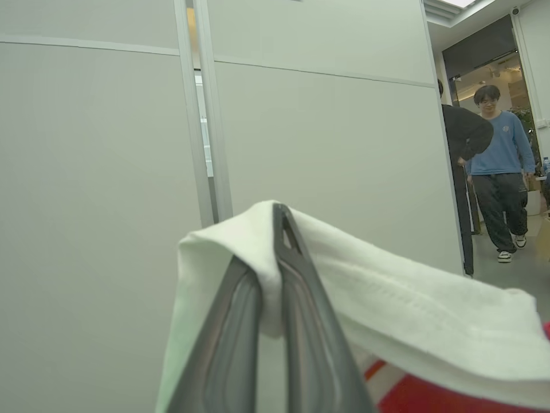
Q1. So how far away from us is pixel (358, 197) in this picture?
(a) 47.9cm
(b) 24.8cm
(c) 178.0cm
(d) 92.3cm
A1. d

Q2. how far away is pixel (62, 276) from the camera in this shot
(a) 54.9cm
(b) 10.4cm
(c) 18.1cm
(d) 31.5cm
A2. a

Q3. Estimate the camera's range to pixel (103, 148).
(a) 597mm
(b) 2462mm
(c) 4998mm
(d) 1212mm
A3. a

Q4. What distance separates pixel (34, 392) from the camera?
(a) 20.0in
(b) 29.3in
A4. a

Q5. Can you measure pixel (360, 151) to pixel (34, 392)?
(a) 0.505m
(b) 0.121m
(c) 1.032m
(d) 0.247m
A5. c

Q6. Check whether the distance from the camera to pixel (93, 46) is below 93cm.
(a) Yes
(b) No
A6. a

